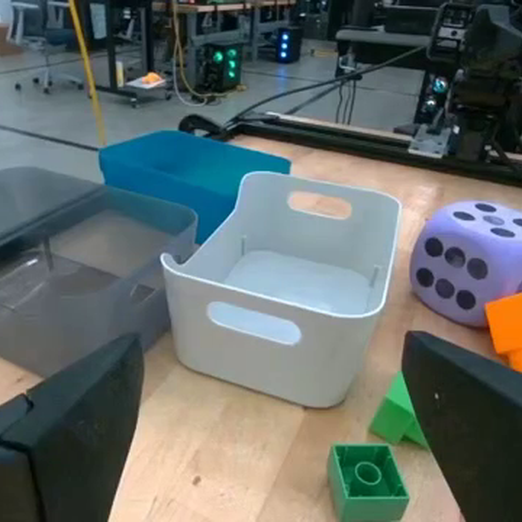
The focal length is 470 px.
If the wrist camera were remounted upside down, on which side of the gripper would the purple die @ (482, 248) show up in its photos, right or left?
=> left
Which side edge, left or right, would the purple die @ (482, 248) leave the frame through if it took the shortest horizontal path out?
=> right
